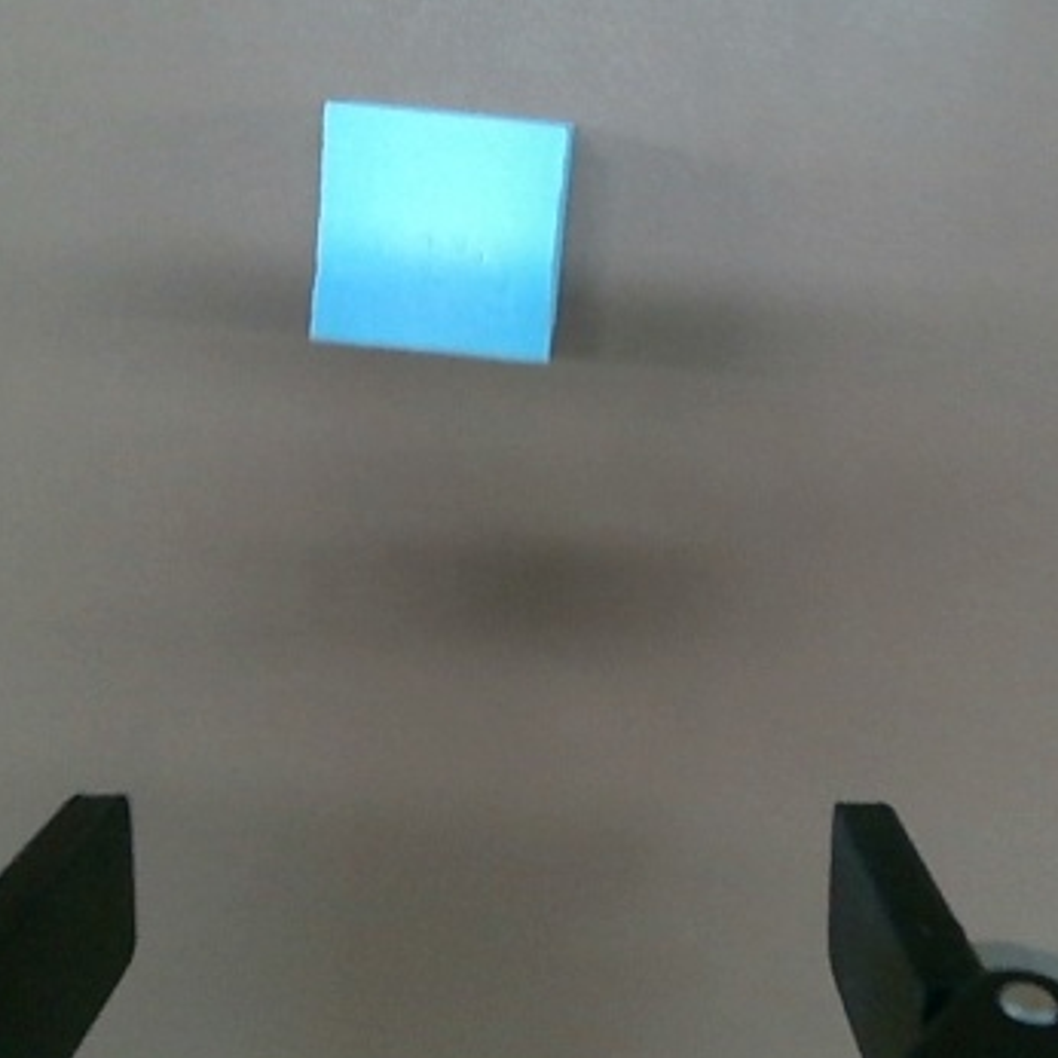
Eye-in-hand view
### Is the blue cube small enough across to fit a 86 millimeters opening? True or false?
True.

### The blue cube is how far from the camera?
299 millimeters.

